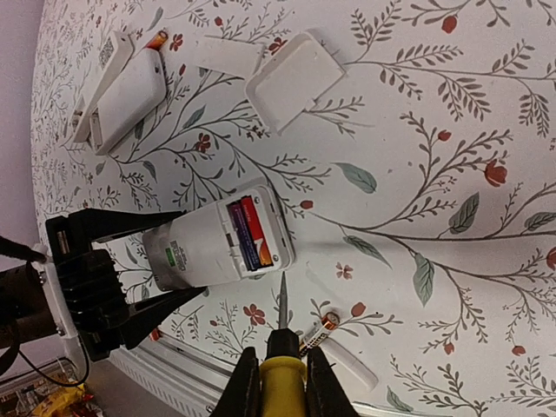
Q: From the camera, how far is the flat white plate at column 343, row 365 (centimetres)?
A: 17.1
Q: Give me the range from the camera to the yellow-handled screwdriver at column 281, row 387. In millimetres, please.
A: 69
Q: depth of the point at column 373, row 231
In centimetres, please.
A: 15.5
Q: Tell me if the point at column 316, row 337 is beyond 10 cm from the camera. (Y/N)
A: Y
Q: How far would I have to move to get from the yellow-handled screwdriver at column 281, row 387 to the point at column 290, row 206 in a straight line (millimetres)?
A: 121
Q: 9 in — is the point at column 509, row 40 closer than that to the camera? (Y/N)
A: Y
